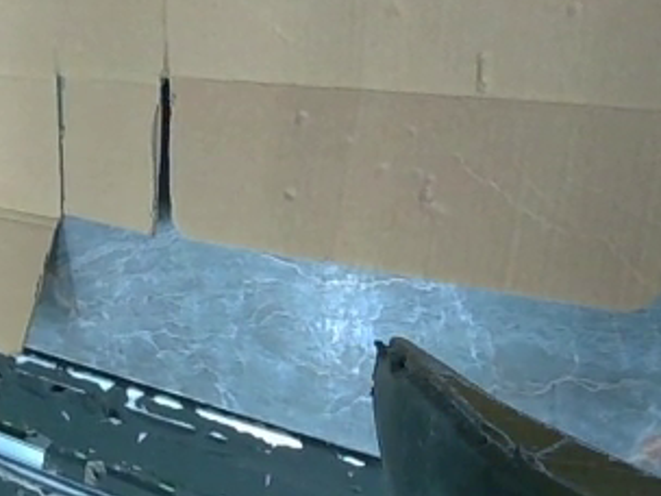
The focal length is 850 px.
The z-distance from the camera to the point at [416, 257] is 29.3 cm.
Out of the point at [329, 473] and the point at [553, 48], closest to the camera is the point at [553, 48].
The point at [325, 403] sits 32.4 cm from the camera.
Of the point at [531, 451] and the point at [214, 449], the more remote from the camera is the point at [214, 449].
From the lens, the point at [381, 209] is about 29.5 cm away.
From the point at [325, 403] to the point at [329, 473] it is 2.9 cm.
